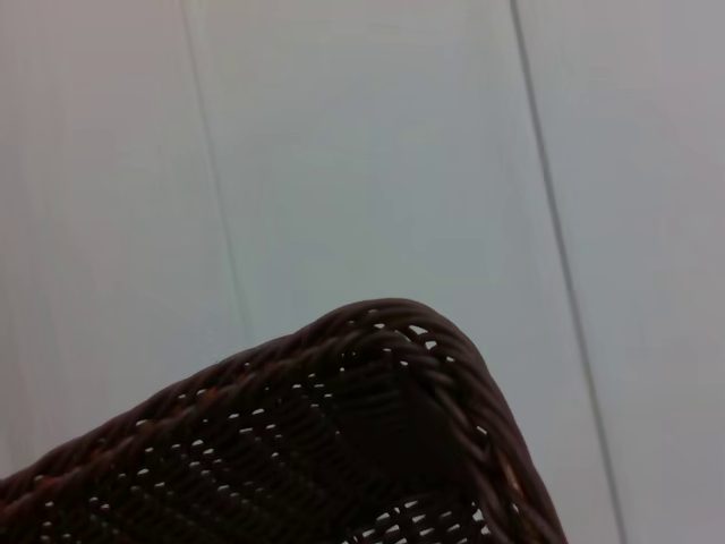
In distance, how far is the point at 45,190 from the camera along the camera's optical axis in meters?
0.912

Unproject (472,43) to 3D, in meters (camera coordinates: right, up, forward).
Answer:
(0.078, 0.174, 0.523)

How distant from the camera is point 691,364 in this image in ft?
1.446

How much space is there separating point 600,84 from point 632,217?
9.2 centimetres

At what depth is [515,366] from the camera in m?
0.509

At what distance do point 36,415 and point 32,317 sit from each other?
0.474ft

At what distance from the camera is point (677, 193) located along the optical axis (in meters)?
0.439

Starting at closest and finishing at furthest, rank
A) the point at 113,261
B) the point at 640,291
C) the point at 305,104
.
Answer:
the point at 640,291, the point at 305,104, the point at 113,261

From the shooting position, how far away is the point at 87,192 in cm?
85.5

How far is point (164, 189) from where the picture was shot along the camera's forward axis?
761mm

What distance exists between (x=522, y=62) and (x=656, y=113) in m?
0.104

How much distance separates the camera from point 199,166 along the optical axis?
71.8 cm

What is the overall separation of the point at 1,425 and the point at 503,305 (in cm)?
89.7

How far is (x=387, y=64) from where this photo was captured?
1.865 ft

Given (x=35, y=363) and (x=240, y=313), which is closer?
(x=240, y=313)

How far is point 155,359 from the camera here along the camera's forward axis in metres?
0.808

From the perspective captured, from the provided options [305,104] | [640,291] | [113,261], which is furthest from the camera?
[113,261]

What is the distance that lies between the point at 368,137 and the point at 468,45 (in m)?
0.111

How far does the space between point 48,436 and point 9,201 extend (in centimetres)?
33.8

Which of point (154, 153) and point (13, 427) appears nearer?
point (154, 153)

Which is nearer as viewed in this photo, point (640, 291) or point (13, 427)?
point (640, 291)

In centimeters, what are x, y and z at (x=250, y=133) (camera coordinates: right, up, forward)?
(-11.5, 13.6, 66.6)

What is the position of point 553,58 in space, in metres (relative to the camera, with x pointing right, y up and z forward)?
(0.129, 0.151, 0.486)
